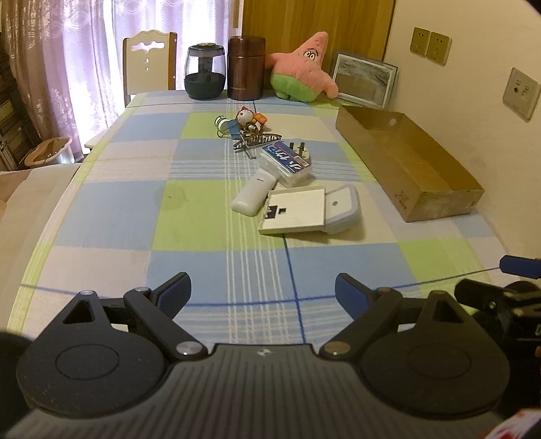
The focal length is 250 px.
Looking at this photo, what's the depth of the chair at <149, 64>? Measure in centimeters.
approx. 111.1cm
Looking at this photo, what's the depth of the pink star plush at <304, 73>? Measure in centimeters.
approx. 62.6cm
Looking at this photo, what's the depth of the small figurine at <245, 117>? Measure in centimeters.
approx. 53.2cm
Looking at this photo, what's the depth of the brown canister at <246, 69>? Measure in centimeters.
approx. 62.9cm
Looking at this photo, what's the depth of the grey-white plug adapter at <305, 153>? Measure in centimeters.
approx. 46.3cm
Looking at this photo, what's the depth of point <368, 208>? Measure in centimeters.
approx. 39.5cm
